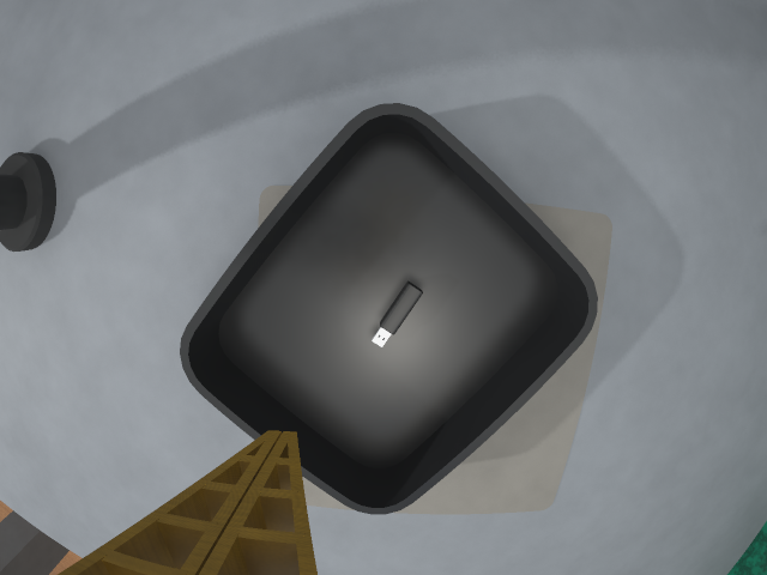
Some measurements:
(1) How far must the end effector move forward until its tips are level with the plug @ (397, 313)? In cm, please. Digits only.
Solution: 14.4
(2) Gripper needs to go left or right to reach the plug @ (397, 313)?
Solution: right
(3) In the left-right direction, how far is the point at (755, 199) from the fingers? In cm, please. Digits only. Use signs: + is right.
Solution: +36.9
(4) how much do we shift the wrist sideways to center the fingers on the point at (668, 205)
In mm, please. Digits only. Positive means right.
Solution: +250
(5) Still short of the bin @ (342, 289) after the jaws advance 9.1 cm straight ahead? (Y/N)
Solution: Y
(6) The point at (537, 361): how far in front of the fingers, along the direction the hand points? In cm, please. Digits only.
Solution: 12.3
